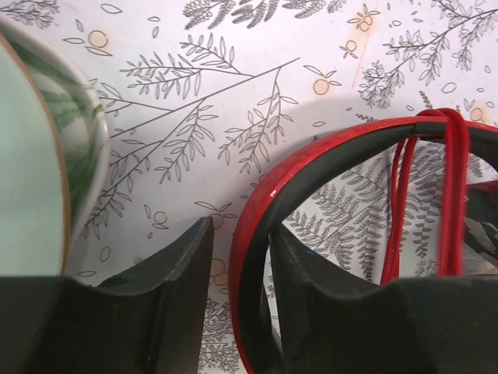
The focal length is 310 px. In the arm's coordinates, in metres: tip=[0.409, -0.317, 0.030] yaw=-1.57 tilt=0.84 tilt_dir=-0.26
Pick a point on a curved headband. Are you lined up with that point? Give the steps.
Curved headband: pixel (338, 152)
Spot straight below the gripper: (240, 226)
Gap right in the image ~ 0.030 m
Gap up in the image ~ 0.035 m
Image right, in the arm's axes = (cos(yaw), sin(yaw)) = (cos(-1.57), sin(-1.57)) = (0.001, -1.000)
Image up, in the arm's axes = (-sin(yaw), cos(yaw)) = (1.000, 0.001)
Move = gap right * image right + gap up * image up = 0.030 * (0.001, -1.000) + 0.035 * (1.000, 0.001) = (0.035, -0.030) m
New position = tip + move = (0.409, -0.317) + (0.035, -0.030) = (0.444, -0.347) m
Length of the move = sqrt(0.035**2 + (-0.030)**2) = 0.046 m
Lined up (within 0.02 m)? 0.046 >= 0.02, so no
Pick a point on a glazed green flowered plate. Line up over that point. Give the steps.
Glazed green flowered plate: pixel (70, 97)
Spot straight below the gripper: (240, 226)
Gap right in the image ~ -0.075 m
Gap up in the image ~ 0.059 m
Image right, in the arm's axes = (cos(yaw), sin(yaw)) = (cos(-1.57), sin(-1.57)) = (0.001, -1.000)
Image up, in the arm's axes = (-sin(yaw), cos(yaw)) = (1.000, 0.001)
Move = gap right * image right + gap up * image up = -0.075 * (0.001, -1.000) + 0.059 * (1.000, 0.001) = (0.059, 0.075) m
New position = tip + move = (0.409, -0.317) + (0.059, 0.075) = (0.468, -0.242) m
Length of the move = sqrt(0.059**2 + 0.075**2) = 0.095 m
Lined up before moving (within 0.02 m)? 0.095 >= 0.02, so no
